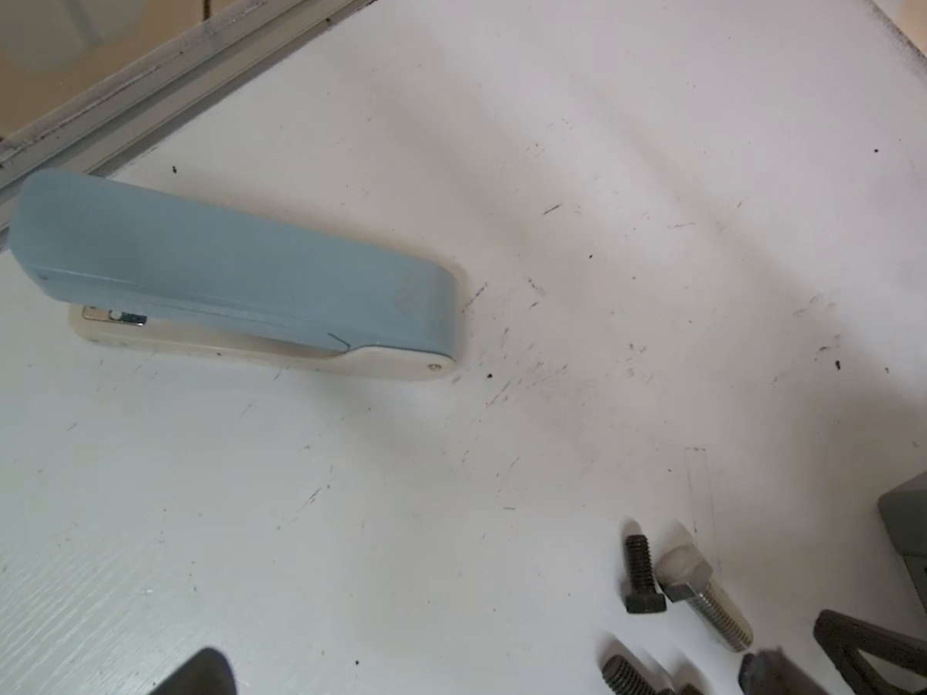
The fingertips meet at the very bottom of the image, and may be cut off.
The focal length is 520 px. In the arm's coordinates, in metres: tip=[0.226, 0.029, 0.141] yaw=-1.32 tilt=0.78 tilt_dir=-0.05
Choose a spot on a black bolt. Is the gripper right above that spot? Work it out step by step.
Black bolt: at (645, 602)
Going straight down, the gripper lands at: (394, 605)
Error right in the image ≈ 0.111 m
Error up in the image ≈ -0.001 m
Image right, in the arm's axes = (cos(yaw), sin(yaw)) = (cos(-1.32), sin(-1.32)) = (0.248, -0.969)
Image up, in the arm's axes = (-sin(yaw), cos(yaw)) = (0.969, 0.248)
Move = error right × image right + error up × image up = 0.111 × (0.248, -0.969) + (-0.001) × (0.969, 0.248) = (0.027, -0.108) m
Target = tip + move = (0.226, 0.029) + (0.027, -0.108) = (0.253, -0.079) m
Length of the move = √(0.027² + (-0.108)²) = 0.111 m
Lined up (within 0.02 m)? 0.111 ≥ 0.02, so no
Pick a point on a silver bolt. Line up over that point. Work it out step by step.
Silver bolt: at (687, 576)
Going straight down, the gripper lands at: (394, 605)
Error right in the image ≈ 0.125 m
Error up in the image ≈ 0.010 m
Image right, in the arm's axes = (cos(yaw), sin(yaw)) = (cos(-1.32), sin(-1.32)) = (0.248, -0.969)
Image up, in the arm's axes = (-sin(yaw), cos(yaw)) = (0.969, 0.248)
Move = error right × image right + error up × image up = 0.125 × (0.248, -0.969) + 0.010 × (0.969, 0.248) = (0.041, -0.119) m
Target = tip + move = (0.226, 0.029) + (0.041, -0.119) = (0.267, -0.090) m
Length of the move = √(0.041² + (-0.119)²) = 0.126 m
Lined up before moving (within 0.02 m)? 0.126 ≥ 0.02, so no
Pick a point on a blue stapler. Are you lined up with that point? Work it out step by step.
Blue stapler: at (172, 274)
Going straight down, the gripper lands at: (394, 605)
Error right in the image ≈ -0.084 m
Error up in the image ≈ 0.103 m
Image right, in the arm's axes = (cos(yaw), sin(yaw)) = (cos(-1.32), sin(-1.32)) = (0.248, -0.969)
Image up, in the arm's axes = (-sin(yaw), cos(yaw)) = (0.969, 0.248)
Move = error right × image right + error up × image up = -0.084 × (0.248, -0.969) + 0.103 × (0.969, 0.248) = (0.079, 0.107) m
Target = tip + move = (0.226, 0.029) + (0.079, 0.107) = (0.305, 0.136) m
Length of the move = √(0.079² + 0.107²) = 0.133 m
Lined up (within 0.02 m)? 0.133 ≥ 0.02, so no
